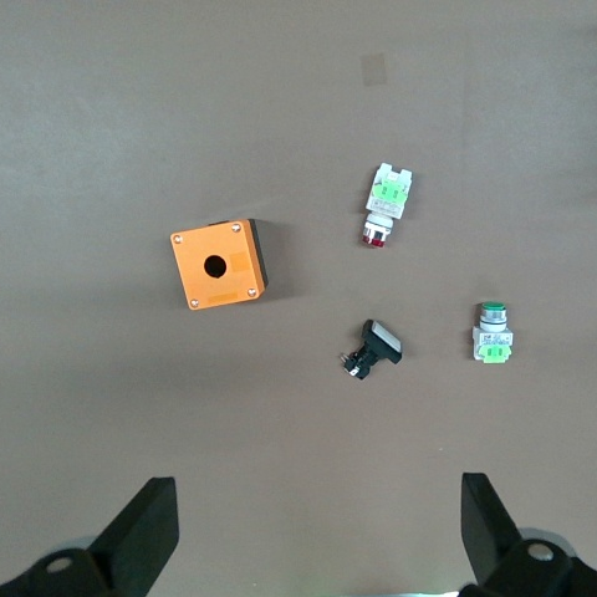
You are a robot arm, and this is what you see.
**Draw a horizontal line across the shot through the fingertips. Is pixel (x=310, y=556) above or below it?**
below

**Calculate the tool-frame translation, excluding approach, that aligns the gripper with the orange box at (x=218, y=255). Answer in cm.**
12.0 centimetres left, then 8.2 centimetres up

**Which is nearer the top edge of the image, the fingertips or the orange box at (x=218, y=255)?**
the orange box at (x=218, y=255)

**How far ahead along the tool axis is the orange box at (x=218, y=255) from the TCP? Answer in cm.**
~30.8 centimetres

